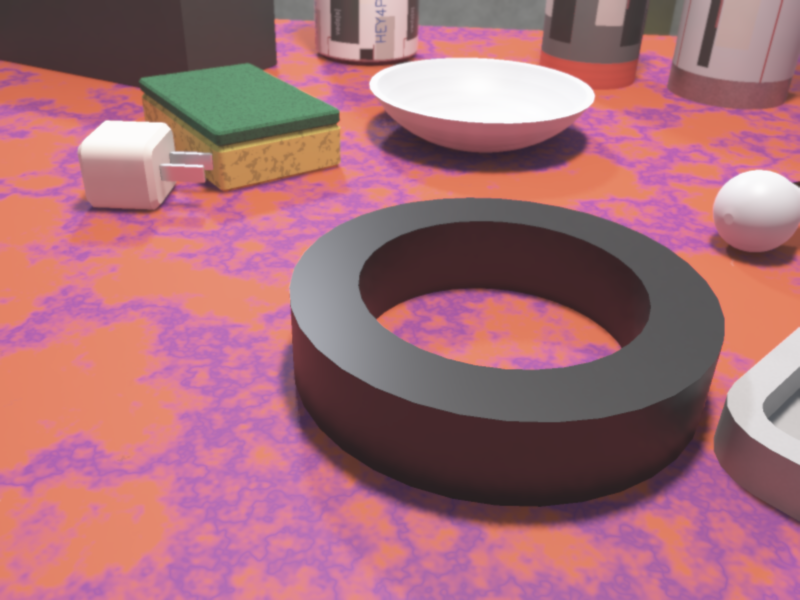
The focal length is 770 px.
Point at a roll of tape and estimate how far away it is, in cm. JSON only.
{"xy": [494, 410], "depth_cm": 15.8}
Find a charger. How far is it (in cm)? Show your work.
Location: (136, 165)
Endpoints: (79, 163), (212, 168)
Size in the image = sqrt((212 - 79)**2 + (168 - 163)**2) = 133 px
Physical size ~ 4.8 cm
Distance from the camera = focal length * physical size / size in the image = 770 * 4.8 / 133 = 27.8 cm
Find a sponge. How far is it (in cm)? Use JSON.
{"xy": [244, 123], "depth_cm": 30.1}
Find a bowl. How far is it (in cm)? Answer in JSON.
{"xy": [481, 100], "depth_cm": 39.9}
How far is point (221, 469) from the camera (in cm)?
17.5
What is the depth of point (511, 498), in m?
0.17
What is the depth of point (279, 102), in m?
0.33
